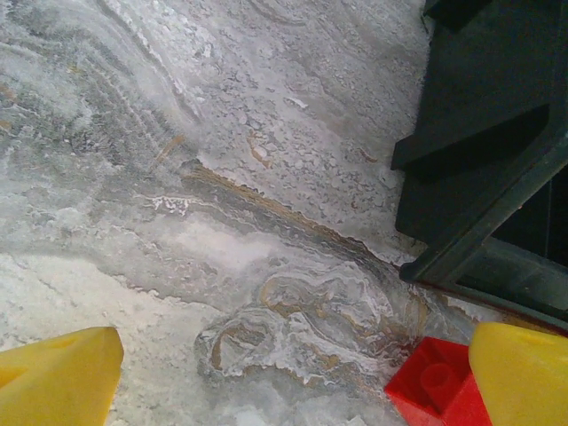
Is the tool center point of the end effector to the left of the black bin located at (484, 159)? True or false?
true
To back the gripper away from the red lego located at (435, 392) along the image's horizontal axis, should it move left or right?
left
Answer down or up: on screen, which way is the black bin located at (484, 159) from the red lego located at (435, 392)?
up
